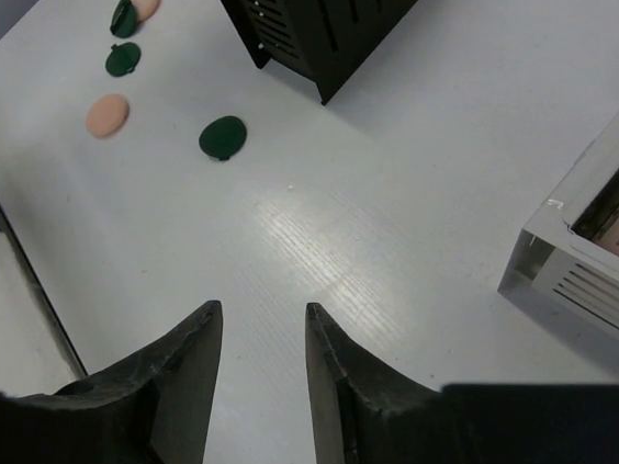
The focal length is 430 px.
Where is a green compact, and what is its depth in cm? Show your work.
Location: (223, 136)
Edges: (206, 154), (241, 120)
Span in the image = sqrt((241 - 206)^2 + (154 - 120)^2) = 49 px
True span: about 5.4 cm
Distance = focal length * true span / span in the image = 430 * 5.4 / 49 = 47.4 cm
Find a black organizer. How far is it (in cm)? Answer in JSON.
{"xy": [324, 31], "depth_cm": 37.2}
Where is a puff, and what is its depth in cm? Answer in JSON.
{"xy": [107, 114], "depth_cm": 54.8}
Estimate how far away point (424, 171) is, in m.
0.380
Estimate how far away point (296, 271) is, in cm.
39.1
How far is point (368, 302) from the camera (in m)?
0.361
